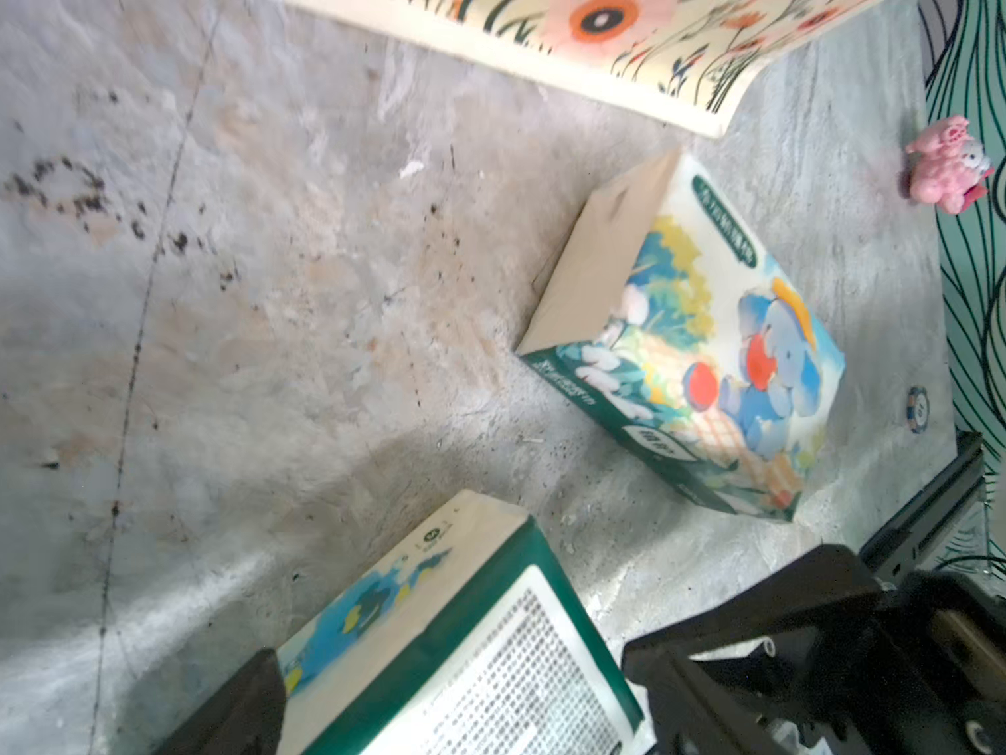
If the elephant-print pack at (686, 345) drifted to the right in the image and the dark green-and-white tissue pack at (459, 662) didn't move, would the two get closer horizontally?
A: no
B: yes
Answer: A: no
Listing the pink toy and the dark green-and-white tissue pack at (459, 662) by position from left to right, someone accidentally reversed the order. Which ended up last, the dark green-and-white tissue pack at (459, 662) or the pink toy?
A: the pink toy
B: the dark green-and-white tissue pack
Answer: B: the dark green-and-white tissue pack
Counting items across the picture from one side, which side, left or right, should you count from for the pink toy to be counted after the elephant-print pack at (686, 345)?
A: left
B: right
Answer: A: left
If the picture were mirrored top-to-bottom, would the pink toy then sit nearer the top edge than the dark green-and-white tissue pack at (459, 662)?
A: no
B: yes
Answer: A: no
